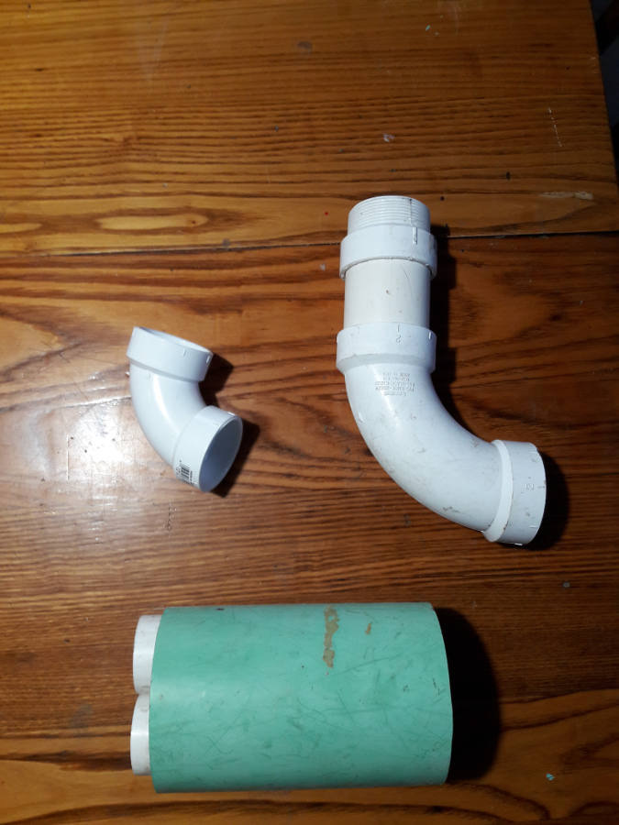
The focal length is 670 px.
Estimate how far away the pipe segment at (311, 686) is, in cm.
42.3
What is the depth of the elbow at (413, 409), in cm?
47.4
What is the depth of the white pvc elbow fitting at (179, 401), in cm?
46.9
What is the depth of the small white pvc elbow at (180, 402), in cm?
46.9
